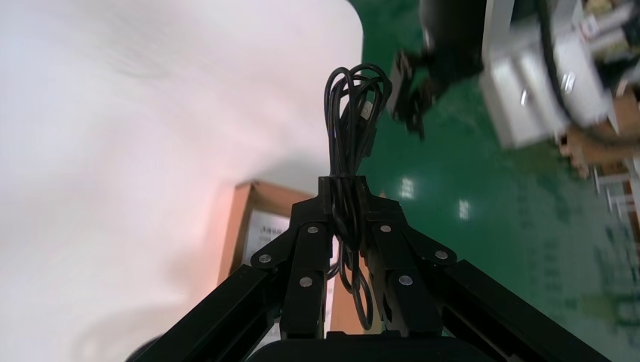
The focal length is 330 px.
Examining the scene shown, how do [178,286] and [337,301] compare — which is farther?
[337,301]

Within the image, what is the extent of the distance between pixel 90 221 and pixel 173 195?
3.21 inches

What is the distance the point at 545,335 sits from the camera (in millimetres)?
73

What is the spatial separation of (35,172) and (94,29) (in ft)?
0.532

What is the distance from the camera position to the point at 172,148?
376 mm

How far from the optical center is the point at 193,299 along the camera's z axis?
0.362 meters

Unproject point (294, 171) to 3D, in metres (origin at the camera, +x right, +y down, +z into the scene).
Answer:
(-0.041, -0.020, 0.491)

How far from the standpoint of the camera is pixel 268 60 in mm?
494

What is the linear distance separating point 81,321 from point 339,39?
0.570 metres

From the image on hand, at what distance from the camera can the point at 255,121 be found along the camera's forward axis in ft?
1.506

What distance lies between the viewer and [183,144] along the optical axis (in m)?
0.386

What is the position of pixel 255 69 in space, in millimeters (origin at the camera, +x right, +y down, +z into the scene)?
(-97, -168, 475)

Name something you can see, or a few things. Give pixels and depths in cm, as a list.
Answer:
- white printed sheet [266,227]: 43.2 cm

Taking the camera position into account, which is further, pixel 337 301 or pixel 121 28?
pixel 337 301

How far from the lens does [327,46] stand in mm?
592

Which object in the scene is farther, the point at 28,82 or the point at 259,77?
the point at 259,77

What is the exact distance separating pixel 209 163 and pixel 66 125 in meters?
0.144

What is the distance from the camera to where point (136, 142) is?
35.2 centimetres
